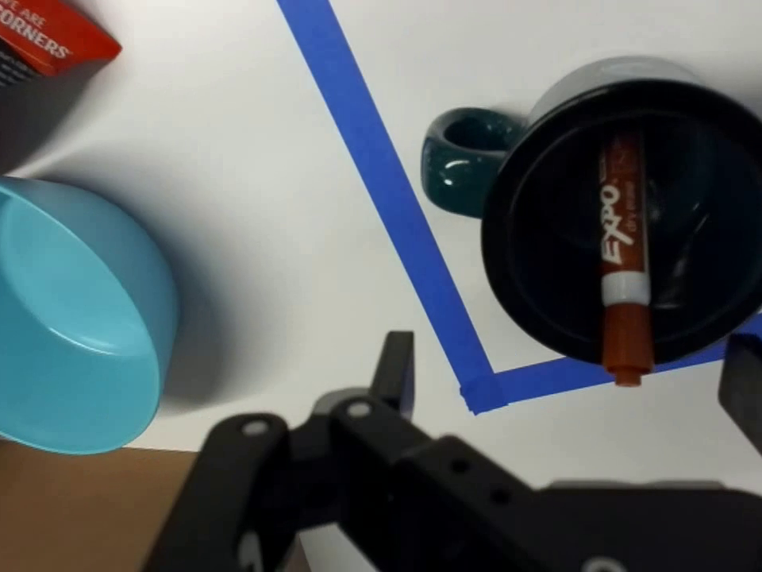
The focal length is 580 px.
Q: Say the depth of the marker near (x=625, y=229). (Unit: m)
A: 0.216 m, roughly.
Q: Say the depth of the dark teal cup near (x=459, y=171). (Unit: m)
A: 0.211 m, roughly.
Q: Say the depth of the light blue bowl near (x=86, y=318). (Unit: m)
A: 0.383 m, roughly.
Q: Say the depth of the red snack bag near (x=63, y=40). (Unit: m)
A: 0.274 m, roughly.
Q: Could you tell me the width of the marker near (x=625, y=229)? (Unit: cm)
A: Approximately 1.7 cm.
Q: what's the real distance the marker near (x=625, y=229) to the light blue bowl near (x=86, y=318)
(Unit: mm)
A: Roughly 351 mm in a straight line.
